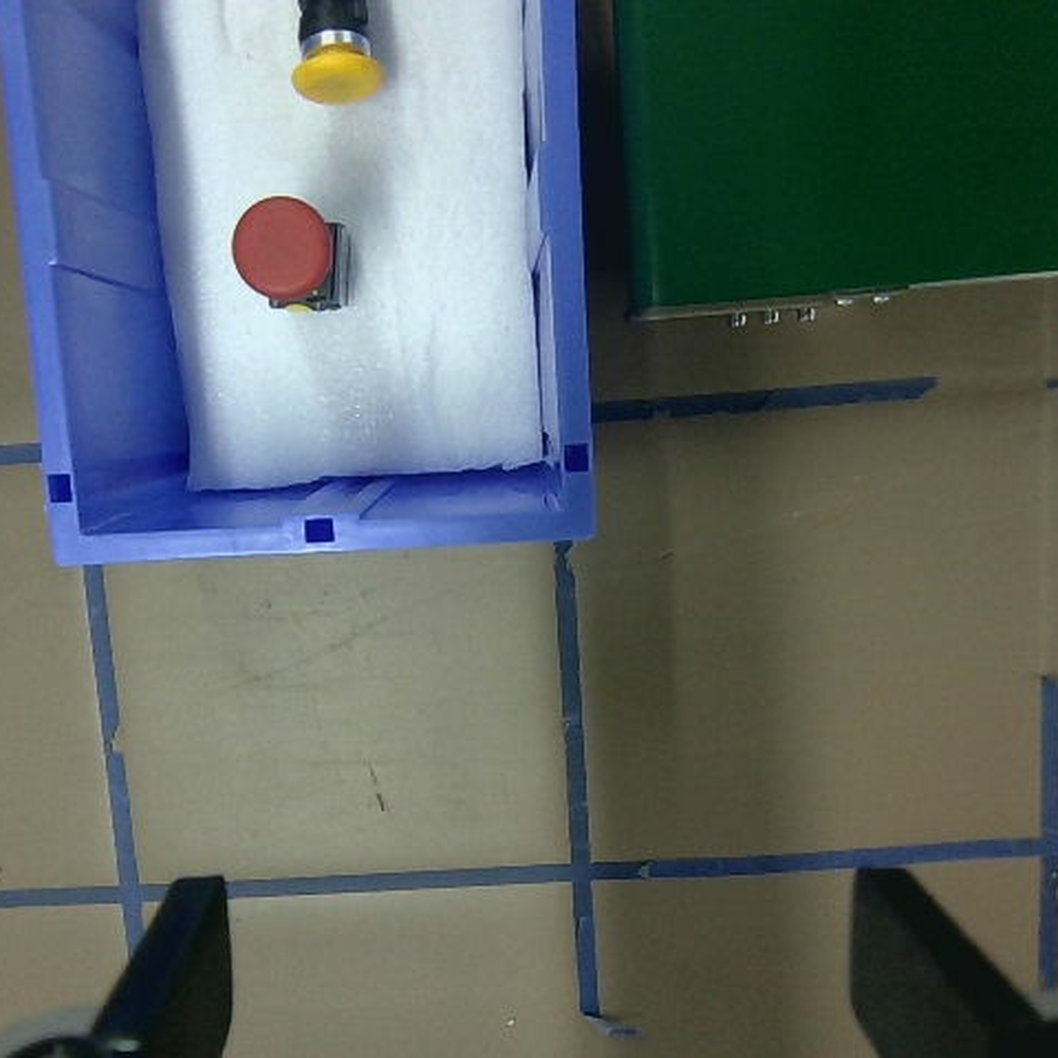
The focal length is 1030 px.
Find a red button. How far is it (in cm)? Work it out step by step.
Position in the image: (283, 252)
Edges: (282, 197), (282, 300)
Size in pixels = 300 - 197 = 103 px
Physical size: about 3.9 cm
Distance from the camera = focal length * physical size / size in pixels = 1030 * 3.9 / 103 = 39.0 cm
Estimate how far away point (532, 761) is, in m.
0.55
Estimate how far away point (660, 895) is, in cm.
55.8
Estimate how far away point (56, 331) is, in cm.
38.9
